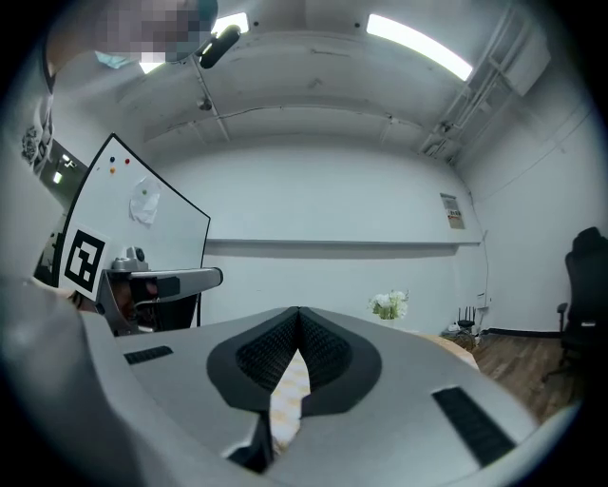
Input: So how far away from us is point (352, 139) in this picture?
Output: Maybe 1.777m.
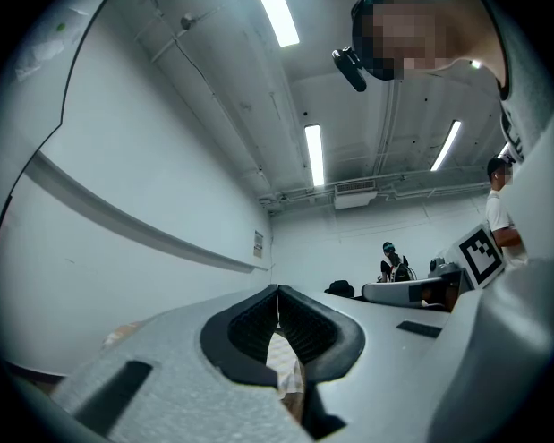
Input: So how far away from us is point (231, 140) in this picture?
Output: Maybe 1.878m.
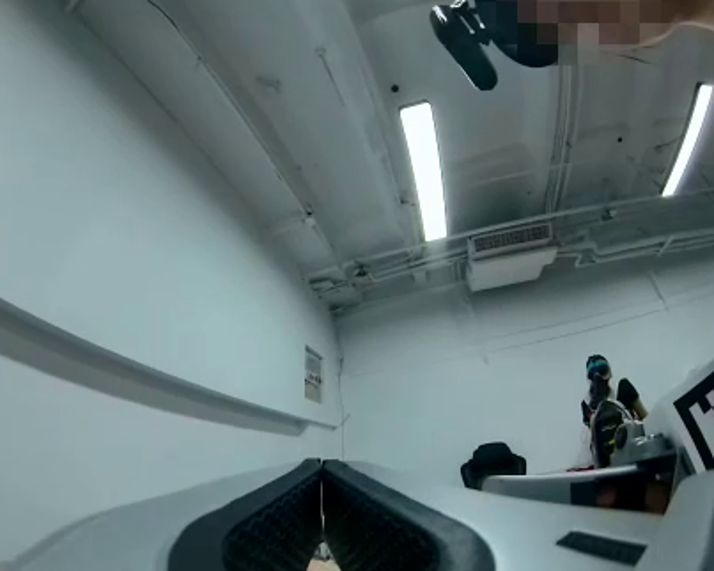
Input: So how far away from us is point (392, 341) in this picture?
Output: Maybe 3.209m.
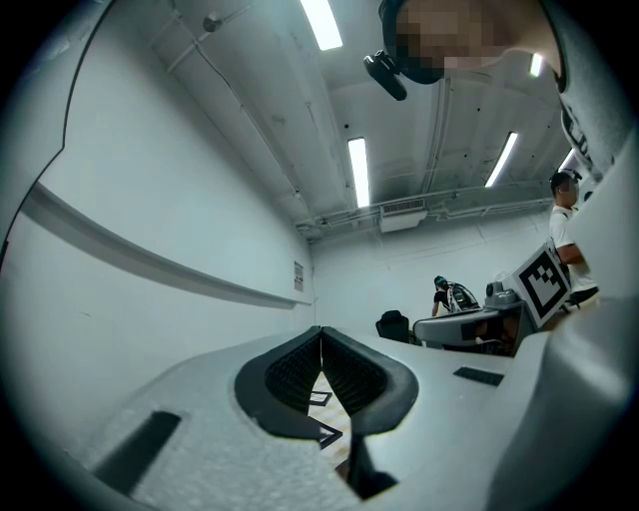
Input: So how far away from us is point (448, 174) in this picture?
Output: Maybe 2.310m.
